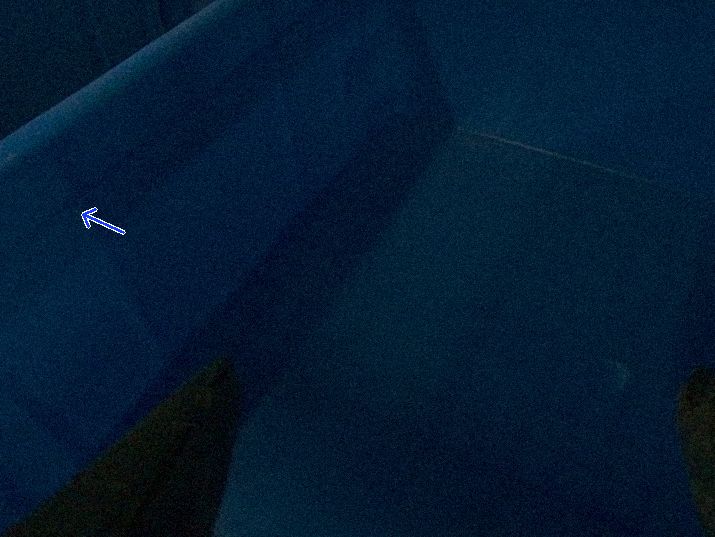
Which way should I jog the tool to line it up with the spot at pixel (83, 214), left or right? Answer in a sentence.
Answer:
Relative to the end effector, the spot at pixel (83, 214) falls on the left.
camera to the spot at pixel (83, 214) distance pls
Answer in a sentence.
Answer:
The camera depth at the spot at pixel (83, 214) is 0.26 metres.
